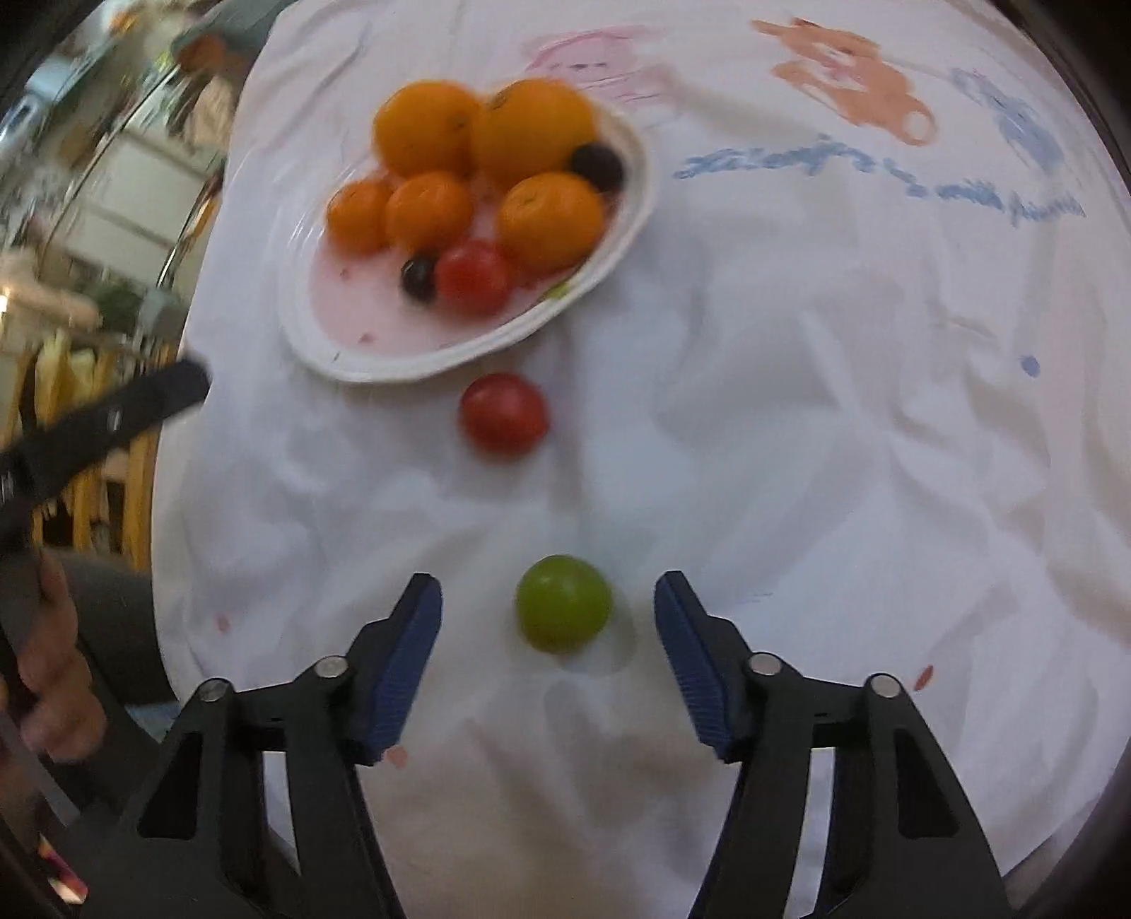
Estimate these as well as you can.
the white cloth at (846,387) vs the plate at (351,324) farther	plate
the green fruit at (563,601) vs the red tomato at (504,416) farther	red tomato
the red tomato at (504,416) grip opening (millimetres)	32
